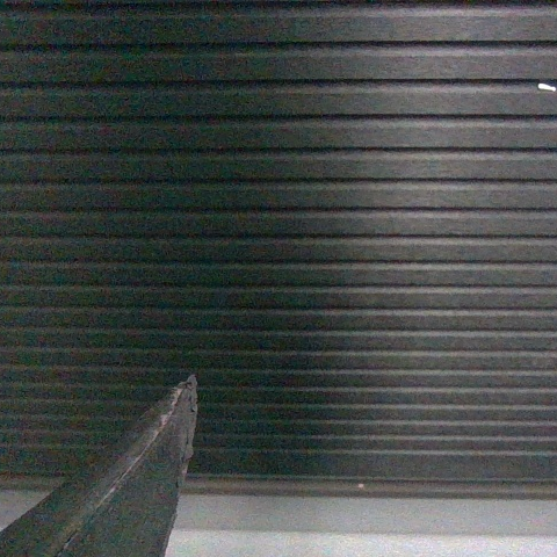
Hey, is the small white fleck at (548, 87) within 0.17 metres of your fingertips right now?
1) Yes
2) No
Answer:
2) No
